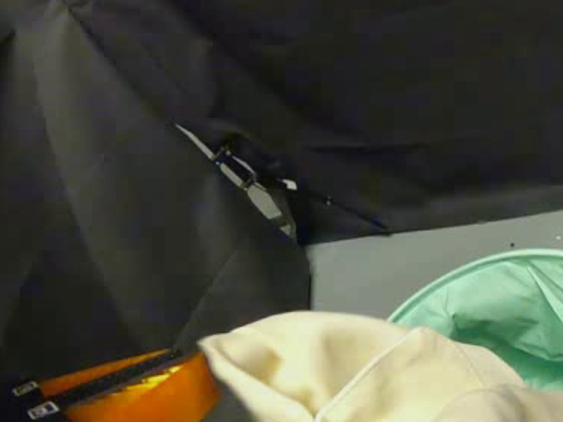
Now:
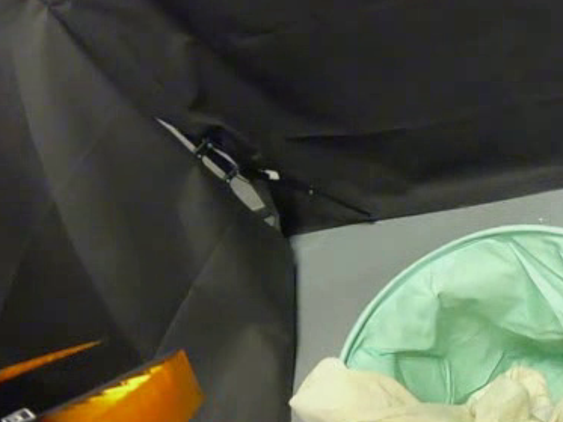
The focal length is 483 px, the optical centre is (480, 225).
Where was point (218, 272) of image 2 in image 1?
[232, 279]
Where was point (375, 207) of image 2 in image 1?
[391, 219]
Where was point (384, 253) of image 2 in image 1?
[398, 266]
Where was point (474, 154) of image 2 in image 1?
[494, 169]
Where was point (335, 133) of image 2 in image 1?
[355, 145]
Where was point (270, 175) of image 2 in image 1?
[288, 184]
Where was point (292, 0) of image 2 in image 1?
[314, 10]
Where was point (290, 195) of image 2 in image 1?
[307, 204]
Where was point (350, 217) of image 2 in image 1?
[367, 229]
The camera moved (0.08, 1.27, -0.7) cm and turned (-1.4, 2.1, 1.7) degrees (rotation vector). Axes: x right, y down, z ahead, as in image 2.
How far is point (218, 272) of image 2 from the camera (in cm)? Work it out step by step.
Match in image 1: (232, 279)
Lens distortion: too large to triangulate
Depth ~ 93.3 cm
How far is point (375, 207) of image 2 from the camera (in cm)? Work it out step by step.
Match in image 1: (391, 219)
Lens distortion: small
Corrected for the turn = (391, 219) rotated by (1.4, -2.1, -1.7) degrees = (372, 210)
Parallax in x = 372 - 375 = -3 px, too small to triangulate
Depth ~ 109.9 cm
